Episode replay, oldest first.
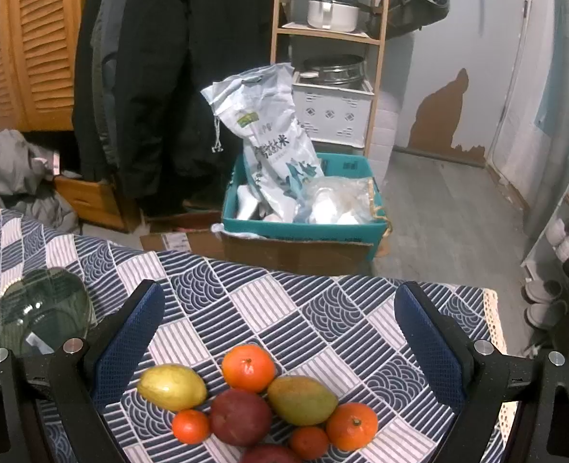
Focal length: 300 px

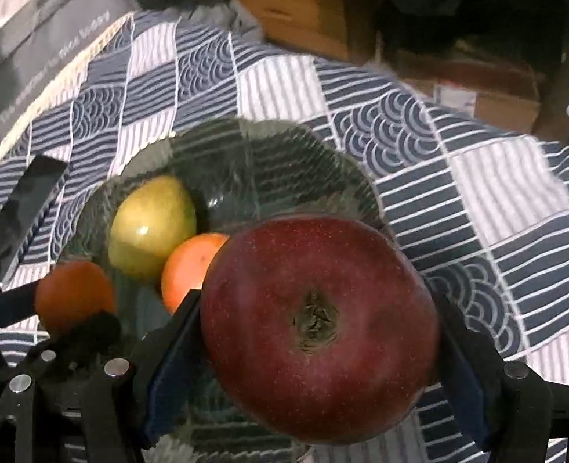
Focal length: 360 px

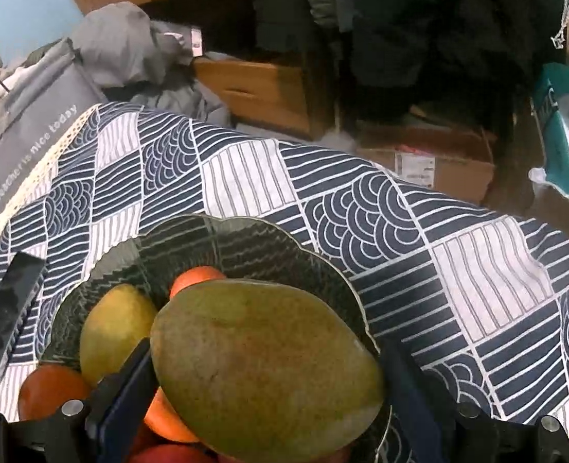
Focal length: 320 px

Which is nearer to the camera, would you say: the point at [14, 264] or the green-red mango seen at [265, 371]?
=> The green-red mango seen at [265, 371].
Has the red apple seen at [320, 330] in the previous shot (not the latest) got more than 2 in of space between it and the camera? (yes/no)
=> Yes.
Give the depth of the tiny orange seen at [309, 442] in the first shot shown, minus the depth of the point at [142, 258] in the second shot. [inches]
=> 1.8 in.
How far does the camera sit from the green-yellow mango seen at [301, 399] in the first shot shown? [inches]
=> 11.6 in.
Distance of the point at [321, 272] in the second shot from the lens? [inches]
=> 3.3 in.
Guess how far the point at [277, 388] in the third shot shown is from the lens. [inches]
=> 3.2 in.
